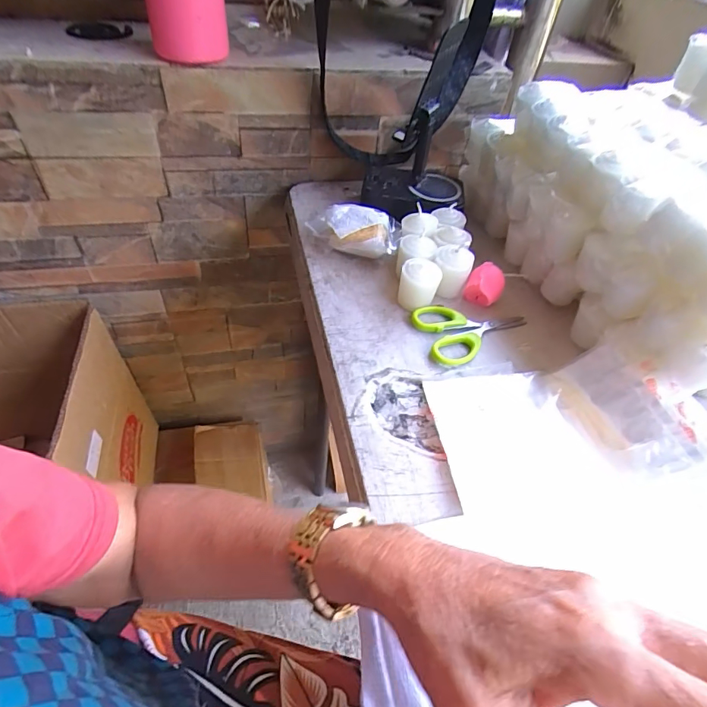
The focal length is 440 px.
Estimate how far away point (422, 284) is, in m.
0.41
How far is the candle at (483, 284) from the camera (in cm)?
43.8
